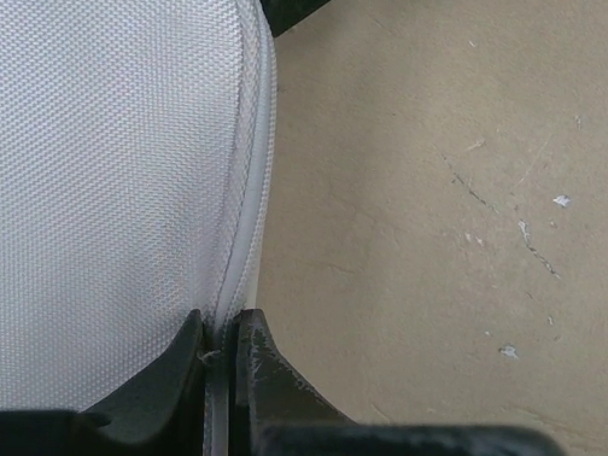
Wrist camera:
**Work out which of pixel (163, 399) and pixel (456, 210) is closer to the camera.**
Looks like pixel (163, 399).

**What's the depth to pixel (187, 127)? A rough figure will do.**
Maybe 0.14 m.

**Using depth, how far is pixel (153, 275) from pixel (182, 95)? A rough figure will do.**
About 0.05 m apart.

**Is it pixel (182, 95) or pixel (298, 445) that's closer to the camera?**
The closer one is pixel (298, 445).

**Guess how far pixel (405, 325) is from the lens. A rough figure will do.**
0.23 m from the camera.

